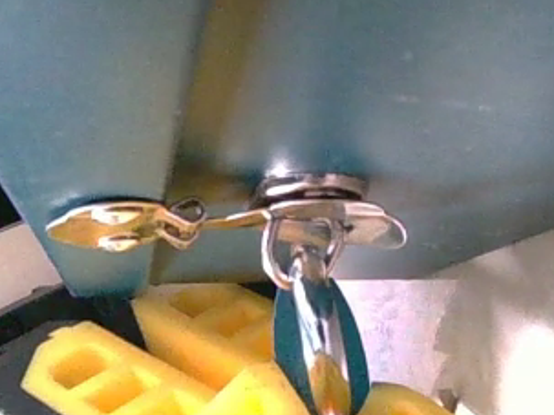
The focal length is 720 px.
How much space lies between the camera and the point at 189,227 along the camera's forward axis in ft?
0.297

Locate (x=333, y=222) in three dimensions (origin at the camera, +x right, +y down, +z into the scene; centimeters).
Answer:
(0.7, 0.2, 8.5)

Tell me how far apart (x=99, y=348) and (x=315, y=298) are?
0.068 meters

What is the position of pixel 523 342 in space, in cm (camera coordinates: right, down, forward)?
(4.2, 2.3, 12.1)

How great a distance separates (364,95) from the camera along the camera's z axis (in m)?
0.063

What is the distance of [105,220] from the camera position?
0.283ft

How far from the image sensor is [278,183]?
3.25 inches

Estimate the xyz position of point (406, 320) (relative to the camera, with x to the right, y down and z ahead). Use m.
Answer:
(0.031, 0.027, 0.174)

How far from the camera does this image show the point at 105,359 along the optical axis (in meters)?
0.139

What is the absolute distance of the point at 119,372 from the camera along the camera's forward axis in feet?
0.436

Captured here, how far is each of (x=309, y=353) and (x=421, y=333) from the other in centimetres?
8.4

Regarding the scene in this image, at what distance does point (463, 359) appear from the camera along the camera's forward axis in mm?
143

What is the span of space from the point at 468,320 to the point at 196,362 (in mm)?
53

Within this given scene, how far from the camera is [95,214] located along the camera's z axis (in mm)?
85

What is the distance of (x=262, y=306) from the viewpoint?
0.503ft
